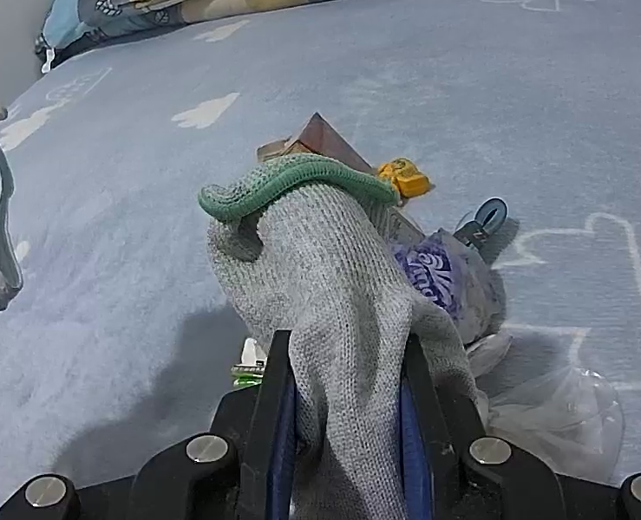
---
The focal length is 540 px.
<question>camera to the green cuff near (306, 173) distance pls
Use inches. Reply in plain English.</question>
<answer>5.0 inches.</answer>
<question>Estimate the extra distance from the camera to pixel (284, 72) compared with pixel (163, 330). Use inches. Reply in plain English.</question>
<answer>Depth difference is 10.7 inches.</answer>
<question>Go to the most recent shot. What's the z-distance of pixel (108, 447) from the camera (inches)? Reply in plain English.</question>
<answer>I'd estimate 10.5 inches.</answer>
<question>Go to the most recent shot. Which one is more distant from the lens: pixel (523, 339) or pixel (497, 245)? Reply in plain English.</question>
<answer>Pixel (497, 245) sits farther back.</answer>
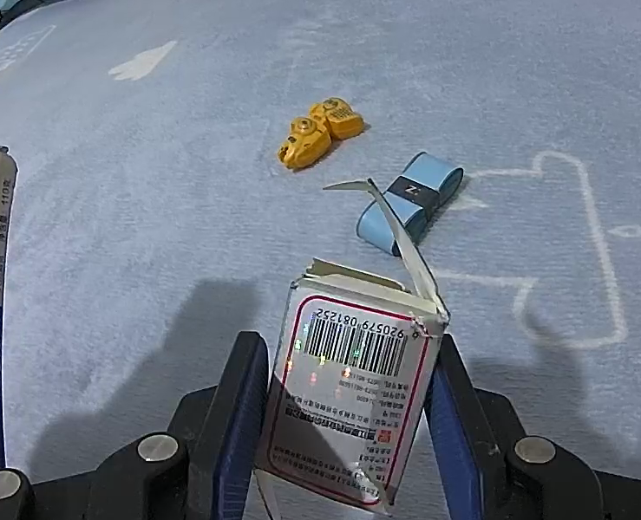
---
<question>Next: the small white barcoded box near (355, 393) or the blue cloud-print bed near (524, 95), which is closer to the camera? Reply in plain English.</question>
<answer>The small white barcoded box is closest.</answer>
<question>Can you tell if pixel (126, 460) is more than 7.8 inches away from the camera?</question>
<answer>no</answer>
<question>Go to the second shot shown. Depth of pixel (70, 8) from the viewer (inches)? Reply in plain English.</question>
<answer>I'd say 31.6 inches.</answer>
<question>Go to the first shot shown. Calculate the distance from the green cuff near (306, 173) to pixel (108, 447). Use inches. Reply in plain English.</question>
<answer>Looks like 8.7 inches.</answer>
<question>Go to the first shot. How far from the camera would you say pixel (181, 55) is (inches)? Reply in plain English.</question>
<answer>Roughly 30.0 inches from the viewpoint.</answer>
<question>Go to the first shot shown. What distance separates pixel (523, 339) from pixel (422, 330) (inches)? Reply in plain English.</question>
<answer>Just about 6.5 inches.</answer>
